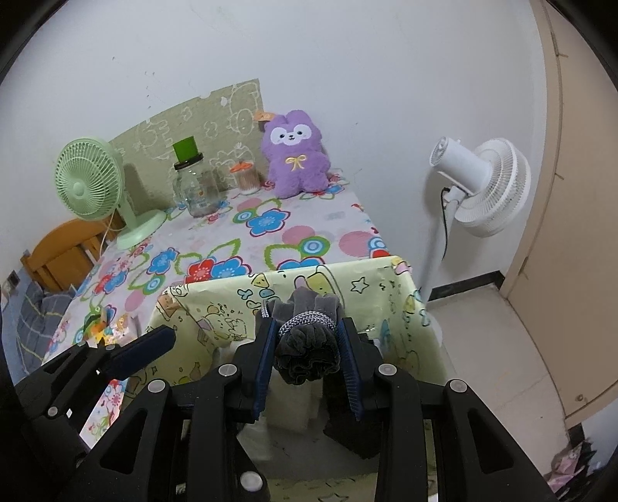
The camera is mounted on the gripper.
Query: Is the surface at (398, 275) out past 30 cm from the camera?
Result: No
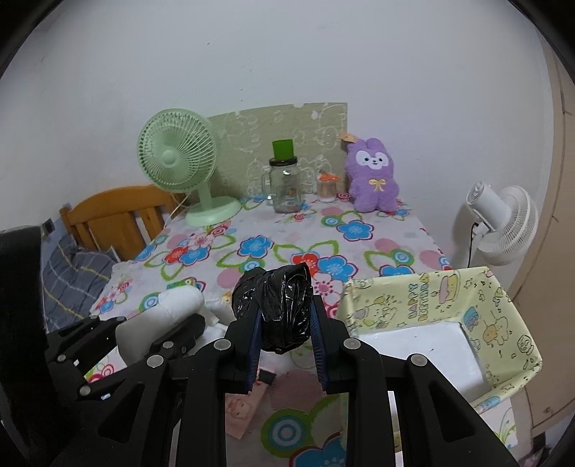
Query: Is the surface at (287, 386) out past 34 cm from the camera?
Result: No
